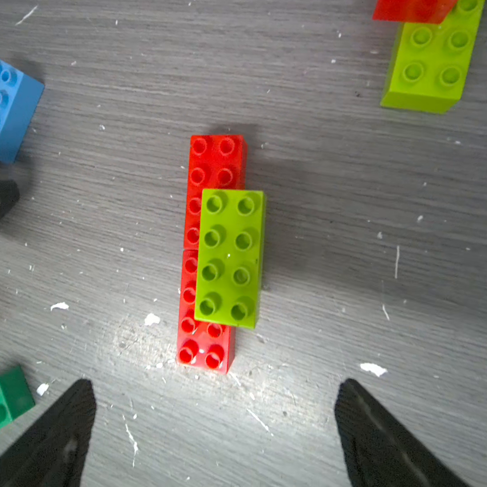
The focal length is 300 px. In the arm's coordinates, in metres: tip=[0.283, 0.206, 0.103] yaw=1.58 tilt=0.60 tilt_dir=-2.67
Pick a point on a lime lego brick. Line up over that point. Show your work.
Lime lego brick: at (231, 210)
Spot straight below the gripper: (266, 321)
Offset right in the picture: about -0.011 m
Offset up in the picture: about 0.060 m
Picture right, in the arm's axes = (cos(yaw), sin(yaw)) = (cos(1.58), sin(1.58)) = (-0.009, 1.000)
Picture up, in the arm's axes = (-sin(yaw), cos(yaw)) = (-1.000, -0.009)
Move = offset right * picture right + offset up * picture up = -0.011 * (-0.009, 1.000) + 0.060 * (-1.000, -0.009) = (-0.060, -0.012) m
Target = tip + move = (0.283, 0.206) + (-0.060, -0.012) = (0.223, 0.194) m
Length of the move = sqrt((-0.060)^2 + (-0.012)^2) = 0.061 m
Lined up before moving (within 0.02 m)? 0.061 >= 0.02, so no
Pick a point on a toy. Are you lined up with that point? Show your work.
Toy: at (0, 400)
Spot straight below the gripper: (266, 321)
Offset right in the picture: about -0.188 m
Offset up in the picture: about -0.061 m
Picture right, in the arm's axes = (cos(yaw), sin(yaw)) = (cos(1.58), sin(1.58)) = (-0.009, 1.000)
Picture up, in the arm's axes = (-sin(yaw), cos(yaw)) = (-1.000, -0.009)
Move = offset right * picture right + offset up * picture up = -0.188 * (-0.009, 1.000) + (-0.061) * (-1.000, -0.009) = (0.063, -0.187) m
Target = tip + move = (0.283, 0.206) + (0.063, -0.187) = (0.346, 0.019) m
Length of the move = sqrt(0.063^2 + (-0.187)^2) = 0.197 m
Lined up (within 0.02 m)? 0.197 >= 0.02, so no
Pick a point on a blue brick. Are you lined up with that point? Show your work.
Blue brick: at (9, 91)
Spot straight below the gripper: (266, 321)
Offset right in the picture: about -0.183 m
Offset up in the picture: about 0.148 m
Picture right, in the arm's axes = (cos(yaw), sin(yaw)) = (cos(1.58), sin(1.58)) = (-0.009, 1.000)
Picture up, in the arm's axes = (-sin(yaw), cos(yaw)) = (-1.000, -0.009)
Move = offset right * picture right + offset up * picture up = -0.183 * (-0.009, 1.000) + 0.148 * (-1.000, -0.009) = (-0.146, -0.184) m
Target = tip + move = (0.283, 0.206) + (-0.146, -0.184) = (0.137, 0.022) m
Length of the move = sqrt((-0.146)^2 + (-0.184)^2) = 0.235 m
Lined up (within 0.02 m)? 0.235 >= 0.02, so no
